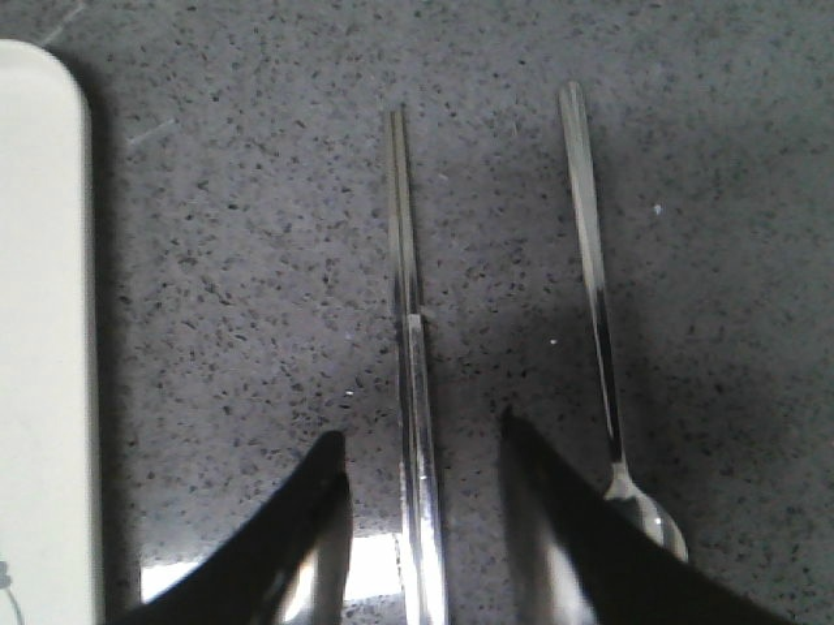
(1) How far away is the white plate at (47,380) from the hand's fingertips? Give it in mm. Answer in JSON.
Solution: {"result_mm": 168}
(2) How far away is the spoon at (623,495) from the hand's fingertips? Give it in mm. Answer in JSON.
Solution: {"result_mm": 115}
